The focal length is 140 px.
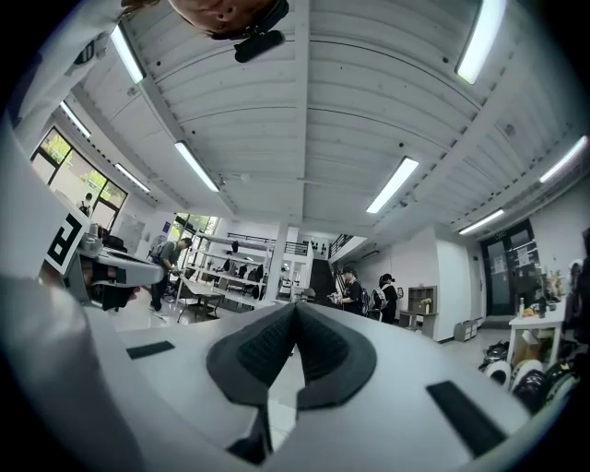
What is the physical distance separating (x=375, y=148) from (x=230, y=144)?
2.14 meters

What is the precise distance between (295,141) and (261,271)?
8.014 feet

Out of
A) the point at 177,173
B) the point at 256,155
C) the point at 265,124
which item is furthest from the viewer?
the point at 177,173

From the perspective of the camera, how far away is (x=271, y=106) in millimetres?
1278

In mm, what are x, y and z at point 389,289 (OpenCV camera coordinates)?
(1860, 1103, 2387)

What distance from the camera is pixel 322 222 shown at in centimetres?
369.7

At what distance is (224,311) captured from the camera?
113.03 inches

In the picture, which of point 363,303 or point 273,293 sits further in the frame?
point 273,293

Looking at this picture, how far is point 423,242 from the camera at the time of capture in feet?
9.77

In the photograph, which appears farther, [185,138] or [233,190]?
[233,190]

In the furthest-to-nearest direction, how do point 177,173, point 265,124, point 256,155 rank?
point 177,173
point 256,155
point 265,124

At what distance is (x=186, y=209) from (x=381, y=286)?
235.59 inches

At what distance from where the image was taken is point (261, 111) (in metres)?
1.34

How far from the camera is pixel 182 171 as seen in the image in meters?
2.46

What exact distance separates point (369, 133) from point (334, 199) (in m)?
1.54

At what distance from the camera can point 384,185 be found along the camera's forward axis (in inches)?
65.97

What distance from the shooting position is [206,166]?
7.639ft

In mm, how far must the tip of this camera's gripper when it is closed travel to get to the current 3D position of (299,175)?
2229

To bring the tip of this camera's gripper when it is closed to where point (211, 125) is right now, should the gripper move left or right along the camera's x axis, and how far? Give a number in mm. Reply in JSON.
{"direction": "left", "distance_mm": 1222}

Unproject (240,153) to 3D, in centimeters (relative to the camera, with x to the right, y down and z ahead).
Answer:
(-93.2, -134.5, 200.9)

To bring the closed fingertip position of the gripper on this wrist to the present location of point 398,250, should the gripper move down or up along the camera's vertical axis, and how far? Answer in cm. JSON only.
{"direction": "down", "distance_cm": 45.3}

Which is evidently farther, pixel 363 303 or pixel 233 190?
pixel 233 190

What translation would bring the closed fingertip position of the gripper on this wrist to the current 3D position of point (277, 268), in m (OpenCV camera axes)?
(-0.453, 0.772, 3.224)

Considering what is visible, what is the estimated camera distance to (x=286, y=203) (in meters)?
3.27

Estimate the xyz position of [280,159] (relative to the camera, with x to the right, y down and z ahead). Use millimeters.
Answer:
(-258, -1209, 2072)

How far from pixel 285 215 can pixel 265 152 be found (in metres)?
1.97

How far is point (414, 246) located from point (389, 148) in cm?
319.1
